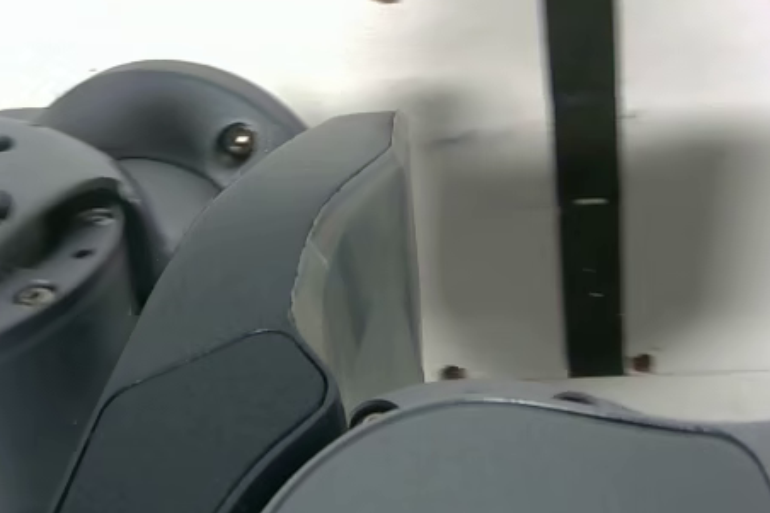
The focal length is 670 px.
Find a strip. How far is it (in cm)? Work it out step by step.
Pixel: (585, 147)
Edges: (555, 145), (619, 144)
Apparent size = √((619 - 555)² + (145 - 144)²) = 64 px
True size ≈ 1.9 cm
Distance from the camera = focal length · true size / apparent size = 670 · 1.9 / 64 = 19.9 cm
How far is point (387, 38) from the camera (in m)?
0.186
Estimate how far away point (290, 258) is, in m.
0.084
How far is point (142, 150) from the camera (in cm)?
18.2
